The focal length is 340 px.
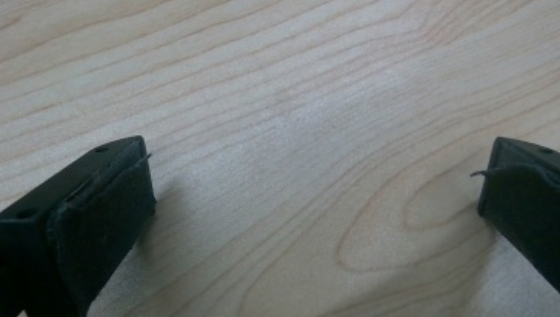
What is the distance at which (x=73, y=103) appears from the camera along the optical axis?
110mm

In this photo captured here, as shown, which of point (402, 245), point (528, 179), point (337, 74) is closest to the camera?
point (528, 179)

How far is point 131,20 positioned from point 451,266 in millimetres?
133

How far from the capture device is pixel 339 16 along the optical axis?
0.12 metres

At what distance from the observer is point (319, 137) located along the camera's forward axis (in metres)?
0.10

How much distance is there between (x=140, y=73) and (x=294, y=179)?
0.211 feet

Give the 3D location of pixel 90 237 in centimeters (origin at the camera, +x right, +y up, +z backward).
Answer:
(-3.5, -1.5, -6.3)

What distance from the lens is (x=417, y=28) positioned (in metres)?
0.12

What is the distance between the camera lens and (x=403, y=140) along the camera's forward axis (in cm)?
10.3

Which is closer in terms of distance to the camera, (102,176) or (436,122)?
(102,176)

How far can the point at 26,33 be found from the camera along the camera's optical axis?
0.400 feet

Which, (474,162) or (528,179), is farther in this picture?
(474,162)

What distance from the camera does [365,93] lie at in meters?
0.11

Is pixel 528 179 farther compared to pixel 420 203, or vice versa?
pixel 420 203

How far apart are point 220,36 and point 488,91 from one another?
94 millimetres

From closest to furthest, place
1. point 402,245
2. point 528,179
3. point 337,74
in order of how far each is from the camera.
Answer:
1. point 528,179
2. point 402,245
3. point 337,74

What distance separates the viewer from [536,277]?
87 mm

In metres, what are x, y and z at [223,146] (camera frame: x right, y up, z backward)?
(-0.017, 0.004, -0.104)

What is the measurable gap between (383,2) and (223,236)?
0.337ft

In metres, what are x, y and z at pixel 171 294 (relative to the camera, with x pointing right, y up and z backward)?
(-0.028, -0.035, -0.088)

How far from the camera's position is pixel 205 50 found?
11.8 centimetres

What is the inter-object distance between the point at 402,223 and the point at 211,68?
79mm

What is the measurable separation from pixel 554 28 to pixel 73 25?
0.18 m
